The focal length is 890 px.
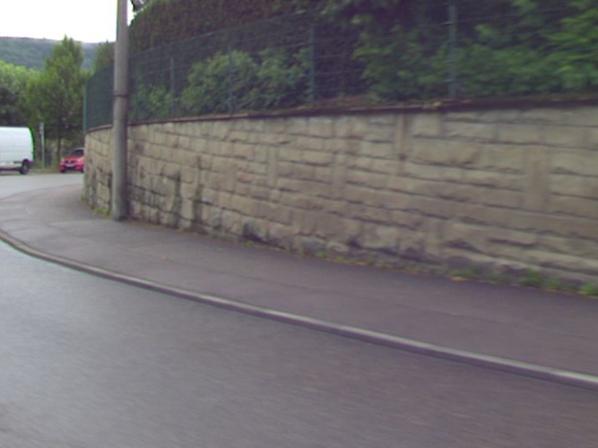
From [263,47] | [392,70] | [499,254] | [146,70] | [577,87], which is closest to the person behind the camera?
[577,87]

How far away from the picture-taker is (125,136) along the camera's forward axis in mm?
16707

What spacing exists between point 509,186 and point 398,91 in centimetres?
207

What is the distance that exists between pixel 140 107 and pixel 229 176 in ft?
16.9

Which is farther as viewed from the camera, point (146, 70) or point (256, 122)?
point (146, 70)

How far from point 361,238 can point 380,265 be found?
819mm

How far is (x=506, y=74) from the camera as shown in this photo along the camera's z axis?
9.56 m

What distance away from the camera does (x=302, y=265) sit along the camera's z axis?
10.2m

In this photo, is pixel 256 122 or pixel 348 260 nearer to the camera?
pixel 348 260

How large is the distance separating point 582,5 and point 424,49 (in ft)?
5.68

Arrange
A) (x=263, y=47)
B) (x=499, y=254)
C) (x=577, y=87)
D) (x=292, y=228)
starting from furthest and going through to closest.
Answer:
1. (x=263, y=47)
2. (x=292, y=228)
3. (x=499, y=254)
4. (x=577, y=87)

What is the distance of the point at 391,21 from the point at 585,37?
2.31 m

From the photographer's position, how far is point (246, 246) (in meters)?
11.9

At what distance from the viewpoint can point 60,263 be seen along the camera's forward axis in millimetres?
11207

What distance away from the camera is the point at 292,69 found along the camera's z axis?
12485mm

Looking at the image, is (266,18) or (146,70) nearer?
(266,18)

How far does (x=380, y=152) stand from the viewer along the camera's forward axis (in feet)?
34.4

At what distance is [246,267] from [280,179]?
7.33ft

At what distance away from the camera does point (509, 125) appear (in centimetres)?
907

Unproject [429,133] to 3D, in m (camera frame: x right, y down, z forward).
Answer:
(1.42, -0.98, 9.86)

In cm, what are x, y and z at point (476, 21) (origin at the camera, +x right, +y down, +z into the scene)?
(208, -231, 1041)

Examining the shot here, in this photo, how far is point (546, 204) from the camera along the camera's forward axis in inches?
346

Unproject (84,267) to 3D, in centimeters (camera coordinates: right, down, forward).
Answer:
(-262, 51, 1093)
